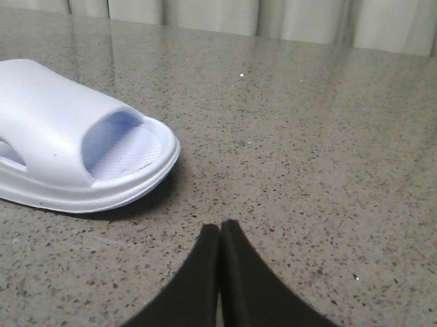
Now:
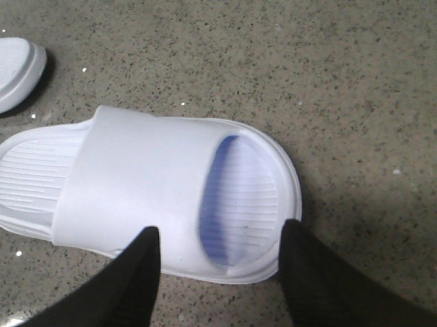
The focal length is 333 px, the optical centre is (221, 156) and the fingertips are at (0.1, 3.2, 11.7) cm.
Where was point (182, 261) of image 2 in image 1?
[55, 158]
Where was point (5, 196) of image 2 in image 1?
out of view
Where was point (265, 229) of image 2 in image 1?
[141, 165]
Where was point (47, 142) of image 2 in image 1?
out of view
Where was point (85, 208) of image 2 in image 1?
out of view
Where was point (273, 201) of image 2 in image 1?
[154, 155]
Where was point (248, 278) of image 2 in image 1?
[110, 198]
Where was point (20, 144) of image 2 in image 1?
out of view
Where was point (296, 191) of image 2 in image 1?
[175, 150]
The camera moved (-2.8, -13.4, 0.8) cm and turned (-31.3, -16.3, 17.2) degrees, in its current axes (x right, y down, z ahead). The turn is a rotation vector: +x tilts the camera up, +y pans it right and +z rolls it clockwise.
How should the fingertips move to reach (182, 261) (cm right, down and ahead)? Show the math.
Match in image 1: (55, 158)
Lens distortion: small
Corrected for the turn = (55, 158) rotated by (31.3, 16.3, -17.2) degrees = (130, 8)
Disparity in y = 8 - 261 = -253 px
Pixels from centre = 8 - 156 = -148 px
Depth = (focal length * move down - pixels from centre * move ahead) / disparity = (333 * (-13.4) - (-148) * 0.8) / (-253) = (-4462.2 - (-118.4)) / (-253) = -4343.8 / (-253) = 17.2 cm
Right of the camera = (x - centre x) * depth / focal length = (182 - 221) * 17.2 / 333 = -2.0 cm
Down from the camera = (y - centre y) * depth / focal length = (261 - 156) * 17.2 / 333 = 5.4 cm
From the fingertips = (right, down, depth) - fingertips = (-2.0, 5.4, 17.2) - (0.1, 3.2, 11.7) = (-2.1, 2.2, 5.5) cm
Between the fingers? no
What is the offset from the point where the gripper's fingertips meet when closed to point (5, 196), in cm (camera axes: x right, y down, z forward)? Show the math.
Match in image 1: out of view, so can't triangulate
Depth: about 24.7 cm
Right of the camera: about -15.8 cm
Down from the camera: about 2.9 cm
From the fingertips = (right, down, depth) - fingertips = (-15.8, 2.9, 24.7) - (0.1, 3.2, 11.7) = (-15.9, -0.3, 13.0) cm
Between the fingers? no
